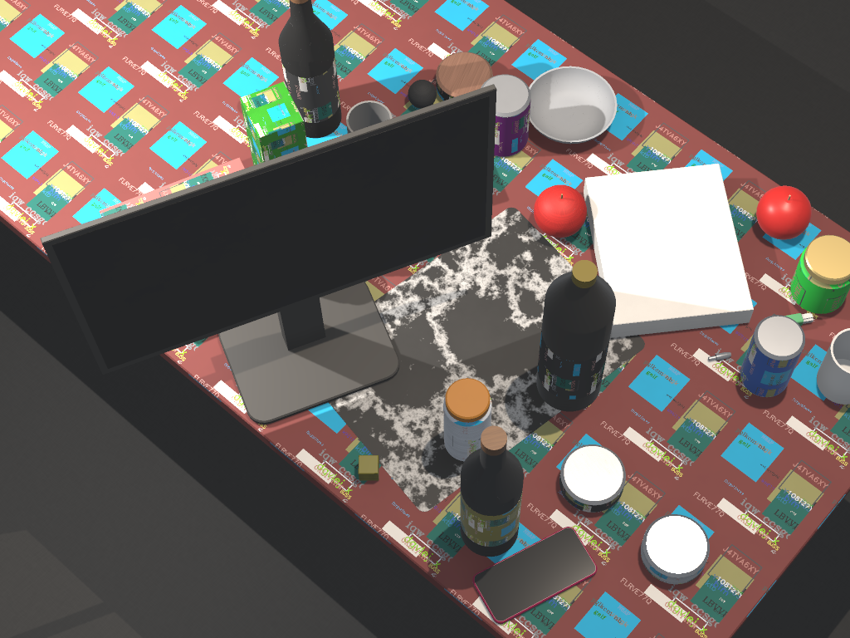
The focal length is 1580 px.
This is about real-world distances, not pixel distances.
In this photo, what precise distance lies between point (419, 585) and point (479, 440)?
813 millimetres

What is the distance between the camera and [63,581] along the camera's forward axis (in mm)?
2806

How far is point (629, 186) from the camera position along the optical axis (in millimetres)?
2250

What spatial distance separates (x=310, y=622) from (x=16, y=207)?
923mm

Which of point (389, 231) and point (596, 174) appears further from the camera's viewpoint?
point (596, 174)

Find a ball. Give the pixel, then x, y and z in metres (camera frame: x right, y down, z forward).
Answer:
(422, 94), at (-0.004, -0.332, 2.333)

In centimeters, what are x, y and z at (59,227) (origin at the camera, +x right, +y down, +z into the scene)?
(-52.9, -13.3, 228.4)

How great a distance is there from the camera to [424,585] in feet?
9.154

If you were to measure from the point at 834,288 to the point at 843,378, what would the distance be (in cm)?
13.1

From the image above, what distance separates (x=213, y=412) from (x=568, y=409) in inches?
39.90

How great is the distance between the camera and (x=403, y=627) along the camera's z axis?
2.755m

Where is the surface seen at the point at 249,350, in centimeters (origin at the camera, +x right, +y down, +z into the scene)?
(-24.2, 4.4, 217.4)

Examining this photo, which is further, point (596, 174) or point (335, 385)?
point (596, 174)

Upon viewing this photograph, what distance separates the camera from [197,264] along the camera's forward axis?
73.85 inches

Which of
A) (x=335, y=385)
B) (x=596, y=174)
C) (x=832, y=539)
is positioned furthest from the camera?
(x=832, y=539)

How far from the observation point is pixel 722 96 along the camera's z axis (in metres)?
3.261

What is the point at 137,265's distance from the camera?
1827 mm

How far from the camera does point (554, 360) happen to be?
6.611ft
